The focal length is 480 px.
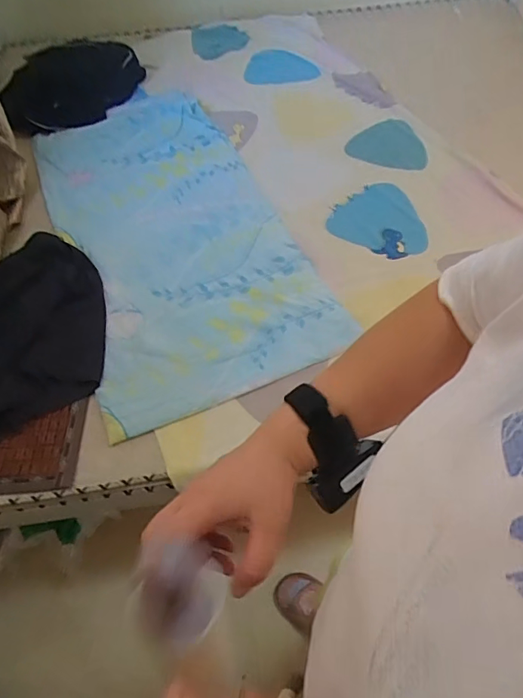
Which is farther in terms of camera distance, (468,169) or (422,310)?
(468,169)

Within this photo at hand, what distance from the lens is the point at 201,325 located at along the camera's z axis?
3.444 ft

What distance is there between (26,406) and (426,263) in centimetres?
95.8

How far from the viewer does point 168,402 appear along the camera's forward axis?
0.937 m

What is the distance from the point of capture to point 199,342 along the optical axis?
1.027 metres

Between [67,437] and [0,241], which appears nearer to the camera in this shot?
[67,437]

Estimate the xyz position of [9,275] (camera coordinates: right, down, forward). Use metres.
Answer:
(-0.582, -0.171, 1.104)

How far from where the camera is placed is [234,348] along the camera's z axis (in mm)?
1008

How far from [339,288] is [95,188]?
0.694 m

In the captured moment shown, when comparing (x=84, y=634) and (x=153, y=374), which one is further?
(x=84, y=634)

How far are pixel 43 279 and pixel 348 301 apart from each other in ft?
2.286

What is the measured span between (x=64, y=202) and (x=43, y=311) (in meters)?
0.333

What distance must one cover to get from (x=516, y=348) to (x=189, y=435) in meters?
0.754

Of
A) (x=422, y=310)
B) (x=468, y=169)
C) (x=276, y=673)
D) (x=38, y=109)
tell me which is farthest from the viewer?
(x=38, y=109)

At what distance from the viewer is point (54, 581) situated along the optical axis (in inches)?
44.16

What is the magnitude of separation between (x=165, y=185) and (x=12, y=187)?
15.94 inches

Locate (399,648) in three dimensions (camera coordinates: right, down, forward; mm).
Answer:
(55, 118, 189)

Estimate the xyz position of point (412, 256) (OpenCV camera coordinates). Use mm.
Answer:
(373, -227, 1176)

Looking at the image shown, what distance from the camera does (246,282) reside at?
3.653 ft

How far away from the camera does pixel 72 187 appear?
125.1 centimetres

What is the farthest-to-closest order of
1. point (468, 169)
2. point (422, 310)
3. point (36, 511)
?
point (468, 169) > point (36, 511) > point (422, 310)

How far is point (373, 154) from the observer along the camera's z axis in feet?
4.534

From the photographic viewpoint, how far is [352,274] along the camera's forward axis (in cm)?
112.7
